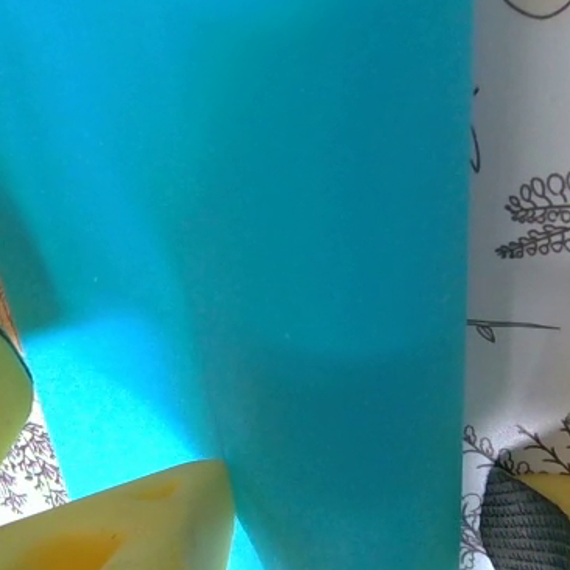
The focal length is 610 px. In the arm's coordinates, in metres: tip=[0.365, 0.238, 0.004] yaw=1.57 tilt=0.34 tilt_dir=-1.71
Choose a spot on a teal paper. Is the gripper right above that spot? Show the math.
Teal paper: pixel (206, 80)
Going straight down, the gripper lands at: (379, 483)
Offset right in the image: about -0.020 m
Offset up in the image: about 0.060 m
Image right, in the arm's axes = (cos(yaw), sin(yaw)) = (cos(1.57), sin(1.57)) = (0.001, 1.000)
Image up, in the arm's axes = (-sin(yaw), cos(yaw)) = (-1.000, 0.001)
Move = offset right * image right + offset up * image up = -0.020 * (0.001, 1.000) + 0.060 * (-1.000, 0.001) = (-0.060, -0.020) m
Target = tip + move = (0.365, 0.238) + (-0.060, -0.020) = (0.305, 0.218) m
Distance to move = sqrt((-0.060)^2 + (-0.020)^2) = 0.063 m
Lined up (within 0.02 m)? 0.063 >= 0.02, so no
